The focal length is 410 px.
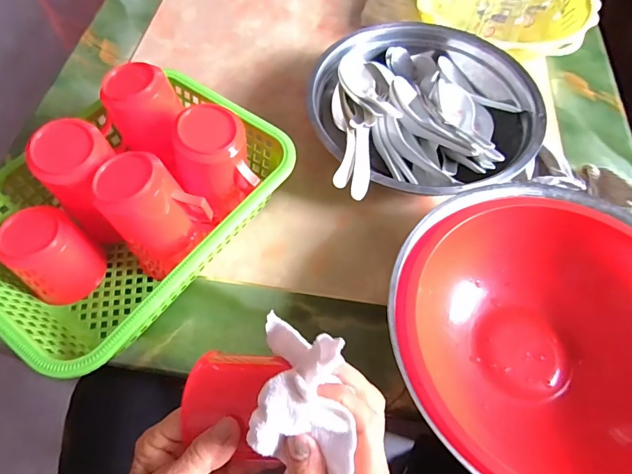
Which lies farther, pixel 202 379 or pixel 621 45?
pixel 621 45

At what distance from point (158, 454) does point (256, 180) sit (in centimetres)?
23.8

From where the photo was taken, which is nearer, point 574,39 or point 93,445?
point 93,445

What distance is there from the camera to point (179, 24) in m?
0.63

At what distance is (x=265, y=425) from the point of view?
21.1 cm

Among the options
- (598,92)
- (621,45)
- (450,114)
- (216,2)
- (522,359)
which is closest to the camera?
(522,359)

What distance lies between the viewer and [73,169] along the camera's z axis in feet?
1.10

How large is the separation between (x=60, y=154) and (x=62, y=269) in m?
0.12

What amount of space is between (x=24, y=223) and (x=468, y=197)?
16.10 inches

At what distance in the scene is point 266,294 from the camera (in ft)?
1.37

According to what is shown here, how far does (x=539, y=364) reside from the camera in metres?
0.39

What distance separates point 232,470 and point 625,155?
577 mm

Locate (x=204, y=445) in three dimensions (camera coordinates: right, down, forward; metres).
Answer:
(-0.067, 0.125, 0.237)

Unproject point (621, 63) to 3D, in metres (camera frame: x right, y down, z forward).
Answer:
(0.904, -0.513, 1.264)

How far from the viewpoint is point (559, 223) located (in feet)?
1.28

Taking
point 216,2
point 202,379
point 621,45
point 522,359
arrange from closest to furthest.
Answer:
1. point 202,379
2. point 522,359
3. point 216,2
4. point 621,45

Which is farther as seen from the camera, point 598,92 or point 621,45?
point 621,45

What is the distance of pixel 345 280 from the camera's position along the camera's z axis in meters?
0.42

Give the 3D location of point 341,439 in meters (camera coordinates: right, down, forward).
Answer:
(0.013, 0.109, 0.215)

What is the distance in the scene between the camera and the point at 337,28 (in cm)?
63.1

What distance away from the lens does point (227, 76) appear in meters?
0.57

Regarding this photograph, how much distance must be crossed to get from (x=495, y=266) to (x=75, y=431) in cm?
46.0

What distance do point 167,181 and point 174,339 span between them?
0.16 metres
